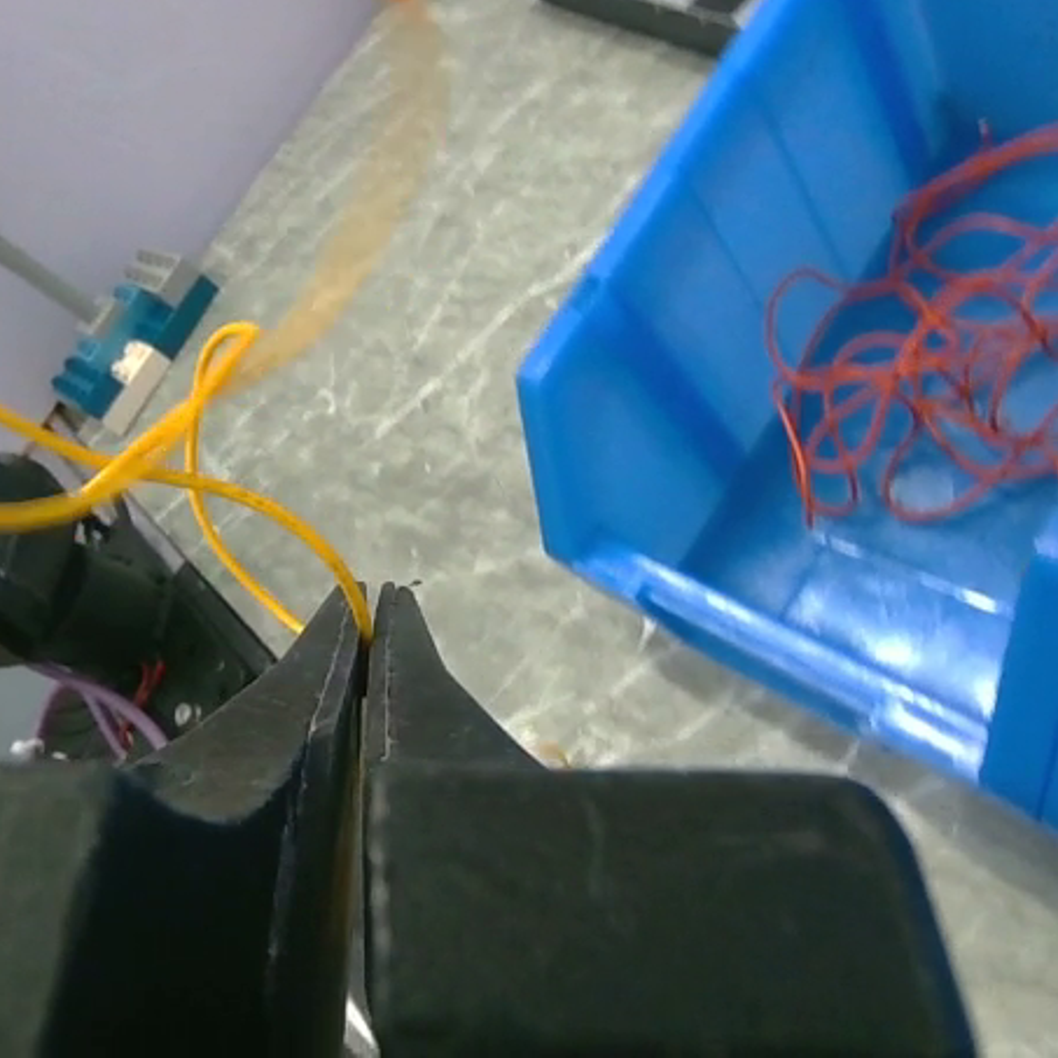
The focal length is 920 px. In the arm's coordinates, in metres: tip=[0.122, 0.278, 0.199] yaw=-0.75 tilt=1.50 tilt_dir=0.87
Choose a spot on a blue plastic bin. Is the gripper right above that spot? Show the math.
Blue plastic bin: at (671, 405)
Going straight down, the gripper lands at: (795, 842)
Offset right in the picture ≈ 0.009 m (measured in the arm's xy plane; from this camera angle, the point appears left of the landing spot)
Offset up in the picture ≈ 0.126 m
Picture right, in the arm's axes = (cos(yaw), sin(yaw)) = (cos(-0.75), sin(-0.75)) = (0.732, -0.682)
Picture up, in the arm's axes = (-sin(yaw), cos(yaw)) = (0.682, 0.732)
Move = offset right · picture right + offset up · picture up = 0.009 · (0.732, -0.682) + 0.126 · (0.682, 0.732) = (0.093, 0.086) m
Goal = tip + move = (0.122, 0.278) + (0.093, 0.086) = (0.215, 0.364) m
Distance to move = √(0.093² + 0.086²) = 0.127 m
Lined up (within 0.02 m)? 0.127 ≥ 0.02, so no
